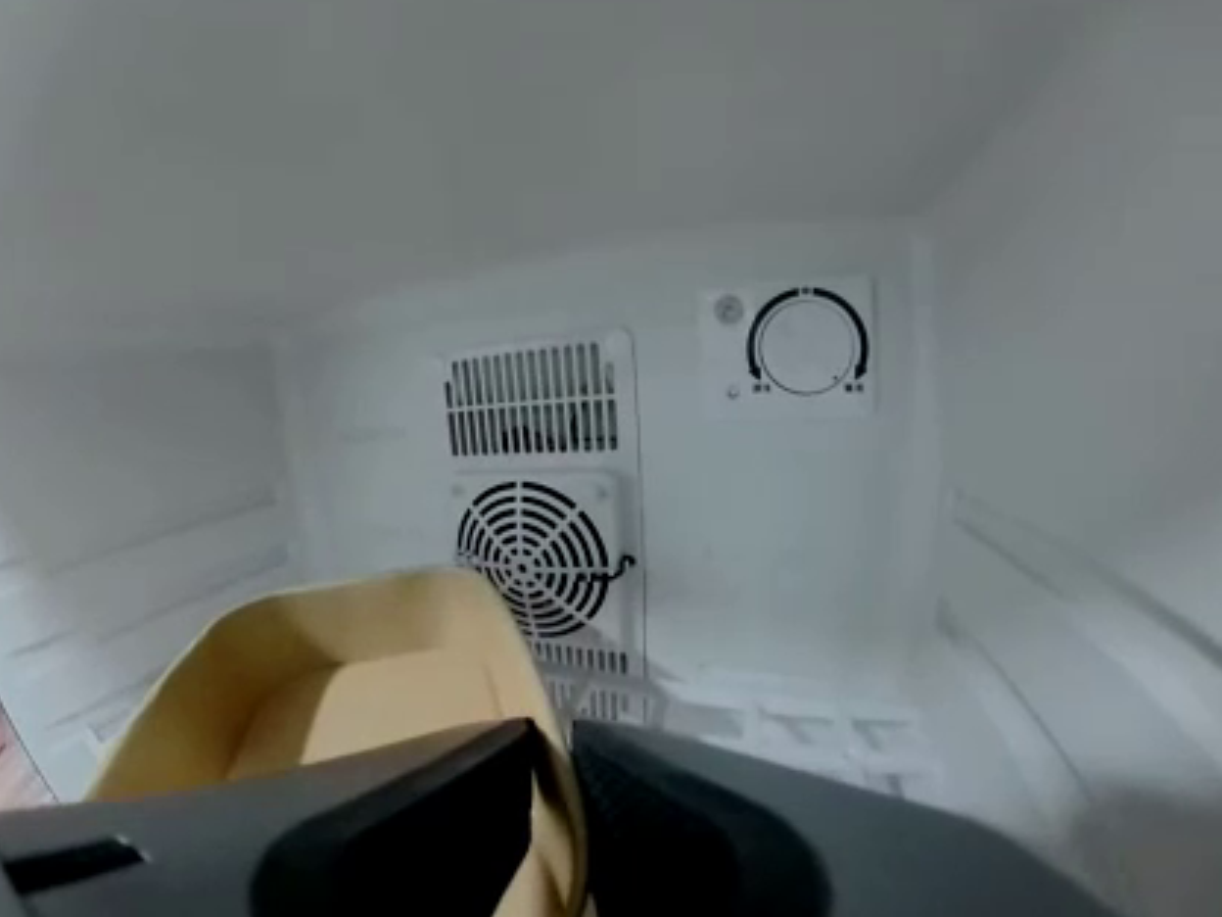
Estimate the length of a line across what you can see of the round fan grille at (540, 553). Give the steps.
Real size ≈ 8.1 cm
Opposite edges: (485, 491), (594, 614)
Apparent size = √((594 − 485)² + (614 − 491)²) = 164 px
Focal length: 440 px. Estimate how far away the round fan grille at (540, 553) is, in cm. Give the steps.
Depth = focal length × real size / apparent size = 440 × 8.1 / 164 = 21.7 cm
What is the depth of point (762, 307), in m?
0.154
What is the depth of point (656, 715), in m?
0.224
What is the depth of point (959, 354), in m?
0.114
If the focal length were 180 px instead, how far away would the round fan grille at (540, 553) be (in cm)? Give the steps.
Depth = focal length × real size / apparent size = 180 × 8.1 / 164 = 8.9 cm
